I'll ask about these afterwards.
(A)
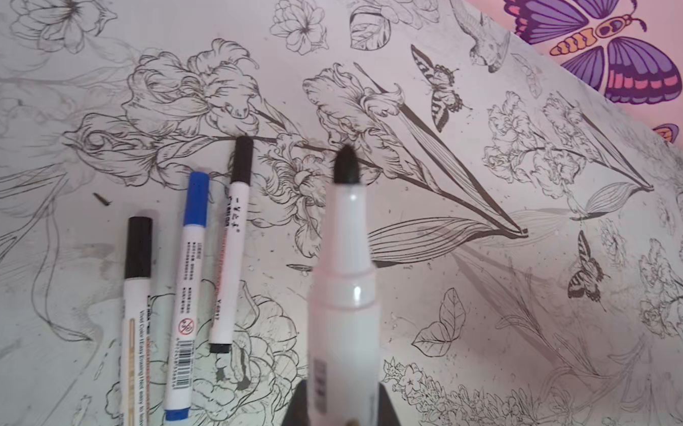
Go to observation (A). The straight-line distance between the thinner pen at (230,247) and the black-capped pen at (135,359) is 7.6 centimeters.
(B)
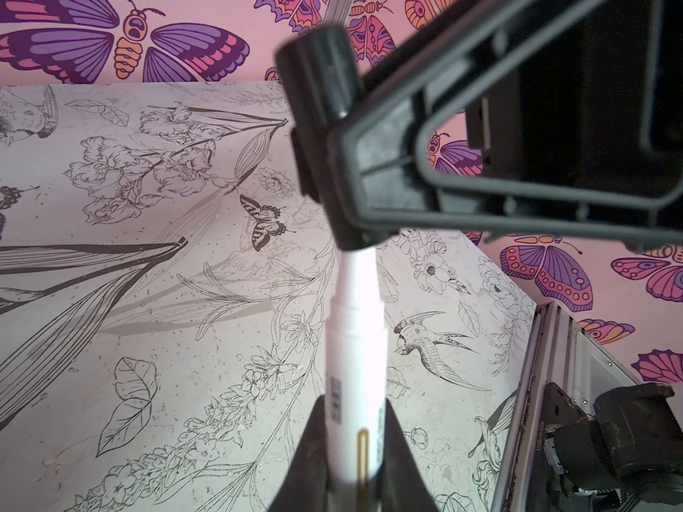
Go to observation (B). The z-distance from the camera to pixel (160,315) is 28.2 centimeters.
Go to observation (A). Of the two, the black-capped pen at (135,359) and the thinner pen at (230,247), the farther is the thinner pen.
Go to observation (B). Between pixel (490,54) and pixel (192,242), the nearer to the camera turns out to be pixel (490,54).
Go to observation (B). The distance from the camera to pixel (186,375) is 26.4 centimeters.
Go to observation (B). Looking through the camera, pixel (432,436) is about 32.5 centimeters away.
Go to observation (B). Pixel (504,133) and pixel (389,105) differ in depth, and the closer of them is pixel (389,105).
